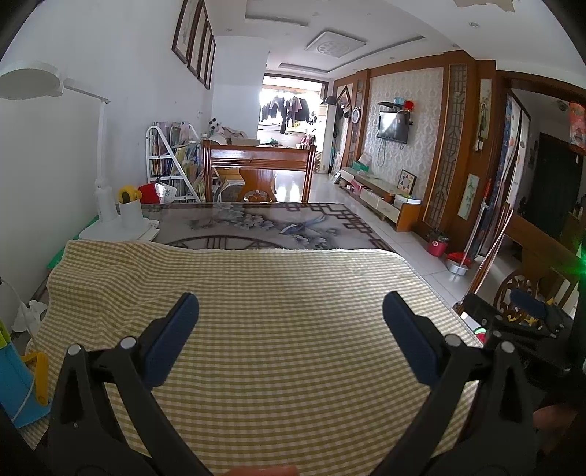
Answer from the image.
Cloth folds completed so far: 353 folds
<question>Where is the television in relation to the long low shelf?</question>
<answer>The television is mounted on the wall above the long low shelf.</answer>
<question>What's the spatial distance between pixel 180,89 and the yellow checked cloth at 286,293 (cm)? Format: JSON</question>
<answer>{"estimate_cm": 178}</answer>
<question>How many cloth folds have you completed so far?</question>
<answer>353 folds</answer>
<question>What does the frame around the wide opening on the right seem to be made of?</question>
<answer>Brown wood</answer>
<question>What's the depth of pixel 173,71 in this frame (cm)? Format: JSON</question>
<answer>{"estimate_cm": 108}</answer>
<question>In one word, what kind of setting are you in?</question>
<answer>Home</answer>
